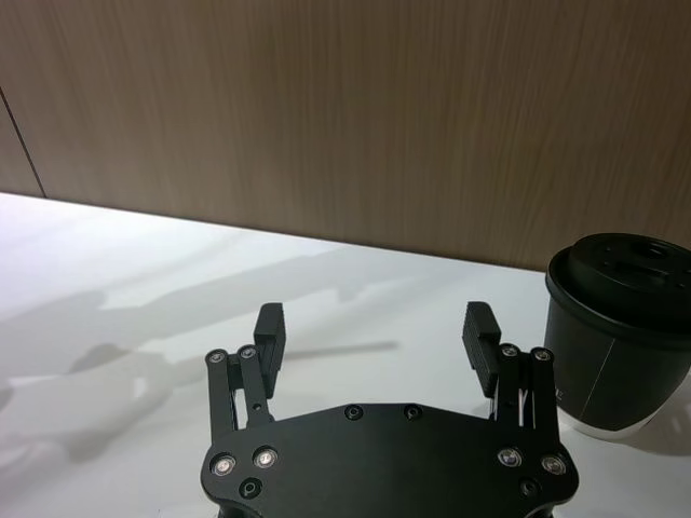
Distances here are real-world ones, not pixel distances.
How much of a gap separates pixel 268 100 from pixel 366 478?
1.260ft

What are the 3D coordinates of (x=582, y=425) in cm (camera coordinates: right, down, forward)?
(13.9, 9.9, 24.8)

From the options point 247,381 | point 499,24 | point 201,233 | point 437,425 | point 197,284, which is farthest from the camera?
point 201,233

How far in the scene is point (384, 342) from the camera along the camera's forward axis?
0.344m

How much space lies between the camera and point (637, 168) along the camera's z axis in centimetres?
33.9

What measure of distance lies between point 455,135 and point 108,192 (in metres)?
0.448

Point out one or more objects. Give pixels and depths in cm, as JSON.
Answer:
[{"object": "black lidded cup", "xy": [624, 324], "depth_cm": 20.0}]

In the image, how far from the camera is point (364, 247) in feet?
1.516

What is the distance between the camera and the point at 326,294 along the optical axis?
1.302 ft

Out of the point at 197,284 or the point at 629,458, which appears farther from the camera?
the point at 197,284

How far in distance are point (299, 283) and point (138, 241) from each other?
0.215 metres

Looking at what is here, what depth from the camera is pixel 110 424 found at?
0.279m

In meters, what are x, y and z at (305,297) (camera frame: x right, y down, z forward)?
(-0.039, 0.036, 0.394)

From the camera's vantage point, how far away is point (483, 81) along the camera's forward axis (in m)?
0.345

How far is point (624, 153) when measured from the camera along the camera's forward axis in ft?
1.105

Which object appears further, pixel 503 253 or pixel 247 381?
pixel 503 253

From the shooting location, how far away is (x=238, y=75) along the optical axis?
412 mm

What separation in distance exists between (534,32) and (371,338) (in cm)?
26.7
